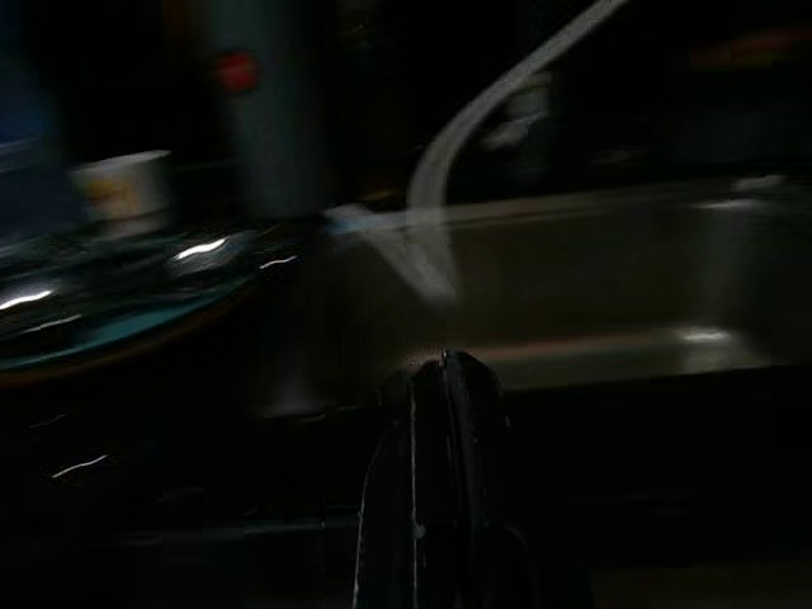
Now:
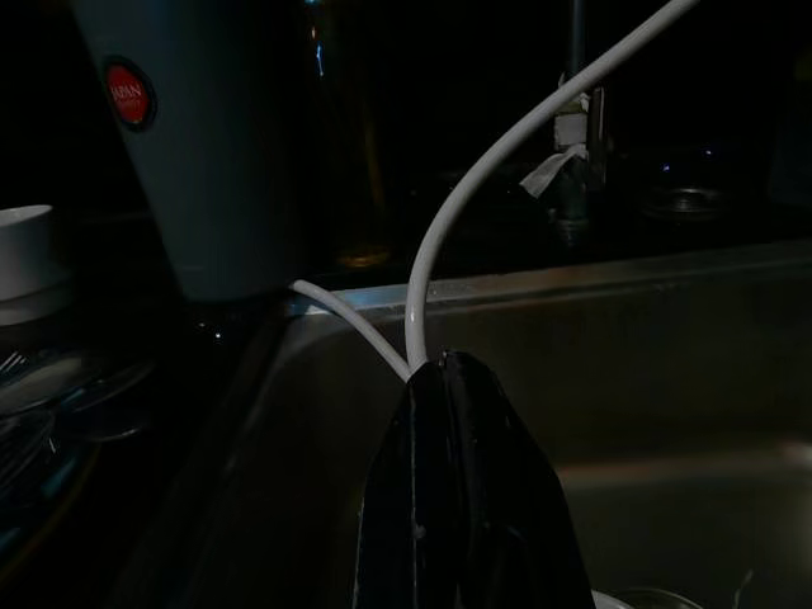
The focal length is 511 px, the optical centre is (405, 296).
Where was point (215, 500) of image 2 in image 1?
[313, 311]
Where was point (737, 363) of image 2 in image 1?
[647, 266]
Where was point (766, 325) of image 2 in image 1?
[665, 238]
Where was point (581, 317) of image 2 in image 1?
[539, 232]
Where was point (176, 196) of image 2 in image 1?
[263, 141]
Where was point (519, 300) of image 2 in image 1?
[496, 219]
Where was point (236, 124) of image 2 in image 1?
[306, 92]
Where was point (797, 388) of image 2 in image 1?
[687, 284]
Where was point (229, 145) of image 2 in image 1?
[301, 106]
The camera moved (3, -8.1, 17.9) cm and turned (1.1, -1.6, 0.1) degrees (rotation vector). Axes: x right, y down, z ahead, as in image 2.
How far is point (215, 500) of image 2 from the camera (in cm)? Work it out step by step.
In image 1: (313, 311)
Lens distortion: small
Without the rotation = (313, 311) rotated by (-1.1, 1.6, -0.1) degrees = (328, 321)
Disparity in y = 321 - 500 = -179 px
Pixels from centre = 321 - 296 = 25 px
Depth = (focal length * move down - pixels from centre * move ahead) / disparity = (511 * (-8.1) - 25 * 17.9) / (-179) = (-4139.1 - 447.5) / (-179) = -4586.6 / (-179) = 25.6 cm
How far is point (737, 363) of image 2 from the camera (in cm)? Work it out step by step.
In image 1: (647, 266)
Lens distortion: small
Without the rotation = (647, 266) rotated by (-1.1, 1.6, -0.1) degrees = (664, 275)
Disparity in y = 275 - 363 = -88 px
Pixels from centre = 275 - 296 = -21 px
Depth = (focal length * move down - pixels from centre * move ahead) / disparity = (511 * (-8.1) - (-21) * 17.9) / (-88) = (-4139.1 - (-375.9)) / (-88) = -3763.2 / (-88) = 42.8 cm
